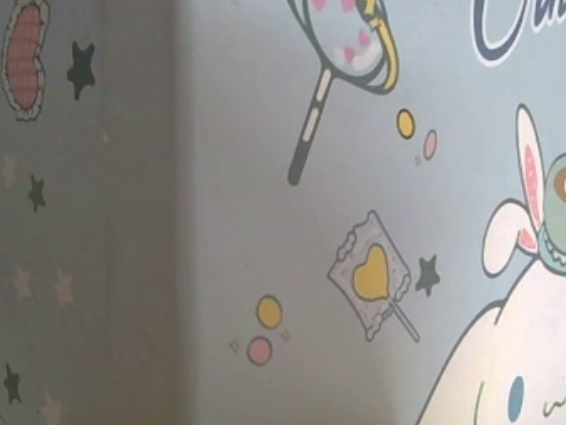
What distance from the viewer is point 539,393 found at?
4.83 inches

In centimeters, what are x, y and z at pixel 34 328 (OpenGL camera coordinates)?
(-3.5, -1.7, -9.1)

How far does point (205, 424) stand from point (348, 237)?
28 mm

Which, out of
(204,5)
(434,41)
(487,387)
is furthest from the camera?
(487,387)

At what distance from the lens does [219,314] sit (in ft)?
0.216

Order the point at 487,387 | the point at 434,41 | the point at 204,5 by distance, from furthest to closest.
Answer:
the point at 487,387
the point at 434,41
the point at 204,5

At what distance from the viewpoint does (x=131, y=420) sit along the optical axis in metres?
0.072

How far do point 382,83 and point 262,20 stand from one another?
0.78 inches

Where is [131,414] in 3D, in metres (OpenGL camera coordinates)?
(-0.017, -0.023, -0.072)

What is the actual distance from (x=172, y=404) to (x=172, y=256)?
0.015 meters

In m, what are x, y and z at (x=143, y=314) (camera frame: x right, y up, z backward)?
(-0.015, -0.011, -0.069)

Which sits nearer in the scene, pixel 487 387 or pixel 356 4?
pixel 356 4

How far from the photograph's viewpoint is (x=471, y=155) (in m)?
0.097

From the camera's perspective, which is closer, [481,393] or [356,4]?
[356,4]

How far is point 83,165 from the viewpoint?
7.6cm

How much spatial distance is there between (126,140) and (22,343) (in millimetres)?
43

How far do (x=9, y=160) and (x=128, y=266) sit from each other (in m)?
0.035

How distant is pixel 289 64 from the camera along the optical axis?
0.230 feet

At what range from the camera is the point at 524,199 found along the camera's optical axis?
0.110 meters

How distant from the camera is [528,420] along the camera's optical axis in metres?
0.120

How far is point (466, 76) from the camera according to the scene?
0.094 m

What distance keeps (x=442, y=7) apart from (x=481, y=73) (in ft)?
0.043

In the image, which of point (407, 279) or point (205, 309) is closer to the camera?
point (205, 309)
